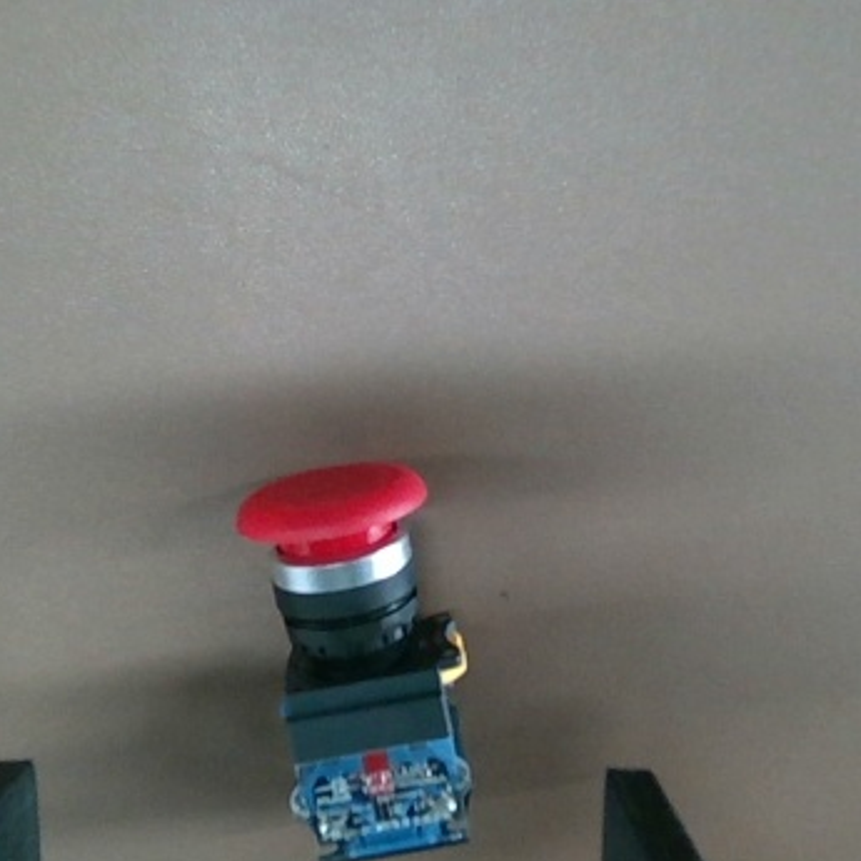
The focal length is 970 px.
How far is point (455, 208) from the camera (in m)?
0.205
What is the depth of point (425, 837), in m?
0.199
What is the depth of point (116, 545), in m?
0.217
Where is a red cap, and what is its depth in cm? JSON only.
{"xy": [333, 512], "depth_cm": 18.9}
